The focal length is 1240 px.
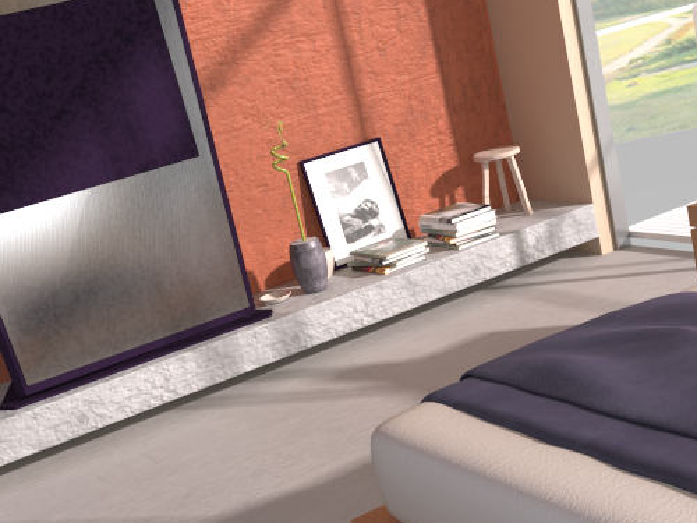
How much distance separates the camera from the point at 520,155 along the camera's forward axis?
664cm

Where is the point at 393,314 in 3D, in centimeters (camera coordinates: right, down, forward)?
(21, 25, 571)

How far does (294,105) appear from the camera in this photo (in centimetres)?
603

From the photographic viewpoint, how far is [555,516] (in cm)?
235

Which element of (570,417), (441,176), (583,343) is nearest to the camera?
(570,417)

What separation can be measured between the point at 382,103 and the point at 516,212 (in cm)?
90

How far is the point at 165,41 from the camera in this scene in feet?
17.3

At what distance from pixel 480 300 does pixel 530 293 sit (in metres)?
0.25

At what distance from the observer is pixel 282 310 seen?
556 centimetres

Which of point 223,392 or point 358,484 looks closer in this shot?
point 358,484

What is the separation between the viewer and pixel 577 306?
18.1 feet

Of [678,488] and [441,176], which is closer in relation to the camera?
[678,488]

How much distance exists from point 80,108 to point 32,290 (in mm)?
764

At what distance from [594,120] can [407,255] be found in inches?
47.6

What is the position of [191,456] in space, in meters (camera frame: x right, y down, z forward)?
(-0.61, 0.76, 4.77)

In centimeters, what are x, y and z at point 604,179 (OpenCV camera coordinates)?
(129, -41, 624)

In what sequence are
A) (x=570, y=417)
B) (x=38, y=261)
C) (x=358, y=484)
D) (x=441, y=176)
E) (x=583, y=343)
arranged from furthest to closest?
(x=441, y=176) > (x=38, y=261) > (x=358, y=484) > (x=583, y=343) > (x=570, y=417)

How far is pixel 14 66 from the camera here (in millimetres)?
4968

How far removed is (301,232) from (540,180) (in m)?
1.52

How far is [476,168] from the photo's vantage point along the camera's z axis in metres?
6.56

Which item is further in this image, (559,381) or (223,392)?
(223,392)

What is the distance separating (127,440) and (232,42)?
1929 millimetres

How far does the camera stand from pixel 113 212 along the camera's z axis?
203 inches
